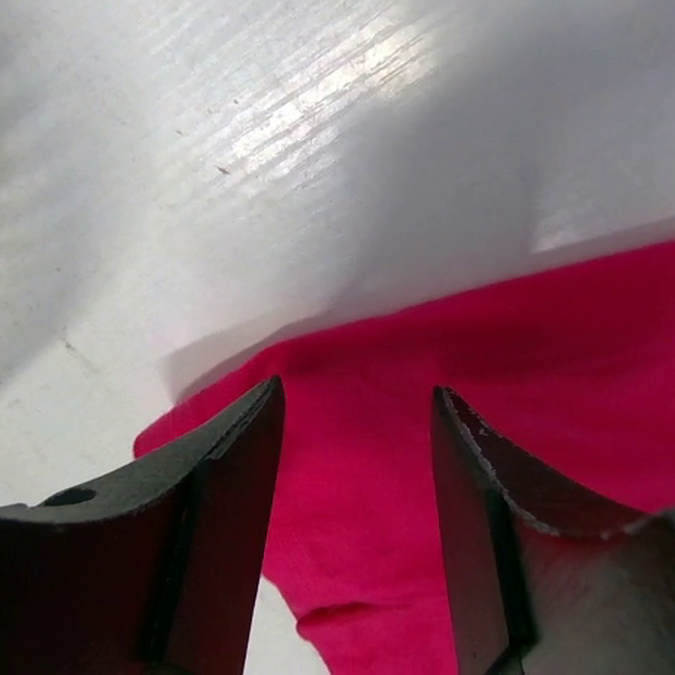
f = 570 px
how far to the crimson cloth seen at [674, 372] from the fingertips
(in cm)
8.5 cm.

